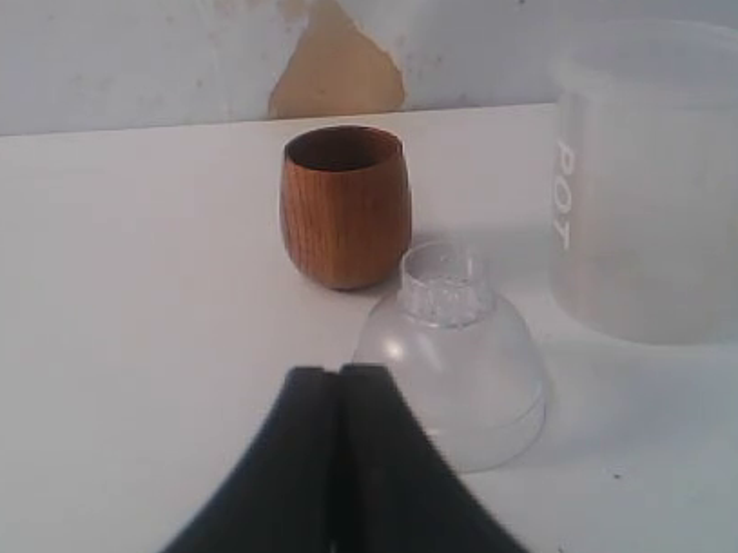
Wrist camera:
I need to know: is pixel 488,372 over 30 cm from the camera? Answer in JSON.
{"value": true}
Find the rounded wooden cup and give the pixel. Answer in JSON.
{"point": [347, 207]}
